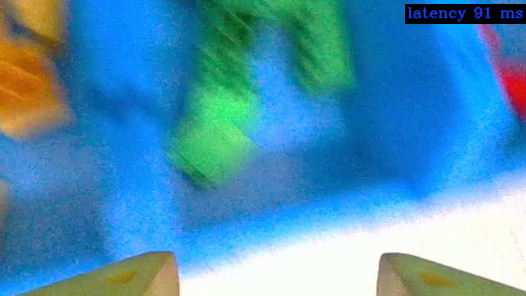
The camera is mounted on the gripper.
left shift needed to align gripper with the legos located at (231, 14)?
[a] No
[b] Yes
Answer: [b]
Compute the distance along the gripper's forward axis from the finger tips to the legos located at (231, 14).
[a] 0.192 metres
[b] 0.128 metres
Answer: [a]
